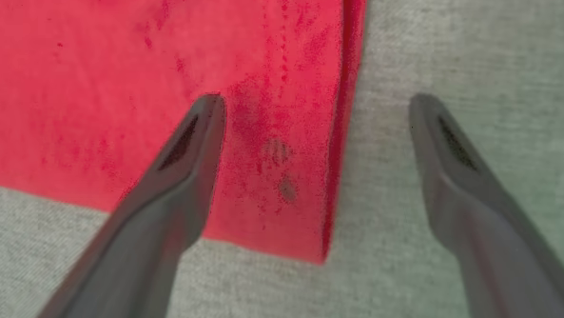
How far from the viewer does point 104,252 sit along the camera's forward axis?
0.073 m

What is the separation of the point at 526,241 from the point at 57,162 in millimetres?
125

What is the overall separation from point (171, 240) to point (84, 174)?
0.231 feet

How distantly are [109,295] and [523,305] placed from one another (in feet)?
0.185

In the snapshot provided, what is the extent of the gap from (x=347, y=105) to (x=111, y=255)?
0.199 feet

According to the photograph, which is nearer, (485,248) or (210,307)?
(485,248)

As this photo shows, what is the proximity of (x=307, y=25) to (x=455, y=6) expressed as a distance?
34 millimetres

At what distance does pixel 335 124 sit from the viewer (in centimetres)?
11.0

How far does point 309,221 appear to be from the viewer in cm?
11.8

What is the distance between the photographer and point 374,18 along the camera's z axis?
0.103m

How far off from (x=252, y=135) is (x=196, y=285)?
4.5cm

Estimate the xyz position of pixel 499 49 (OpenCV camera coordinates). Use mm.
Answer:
(48, -24, 97)

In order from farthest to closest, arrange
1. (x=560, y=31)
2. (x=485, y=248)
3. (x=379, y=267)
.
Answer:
1. (x=379, y=267)
2. (x=560, y=31)
3. (x=485, y=248)

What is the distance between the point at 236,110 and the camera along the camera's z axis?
11.8cm

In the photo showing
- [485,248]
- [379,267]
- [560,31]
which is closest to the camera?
[485,248]

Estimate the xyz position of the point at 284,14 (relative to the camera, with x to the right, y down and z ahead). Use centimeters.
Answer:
(0.1, -3.4, 10.7)

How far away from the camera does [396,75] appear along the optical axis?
105 millimetres

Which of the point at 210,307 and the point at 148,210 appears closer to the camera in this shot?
the point at 148,210

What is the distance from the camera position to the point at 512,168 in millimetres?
102

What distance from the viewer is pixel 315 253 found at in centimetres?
12.0

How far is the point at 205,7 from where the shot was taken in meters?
0.114

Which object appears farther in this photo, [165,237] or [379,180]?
[379,180]

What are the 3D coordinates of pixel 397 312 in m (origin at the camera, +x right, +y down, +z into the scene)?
(0.028, 0.037, 0.118)
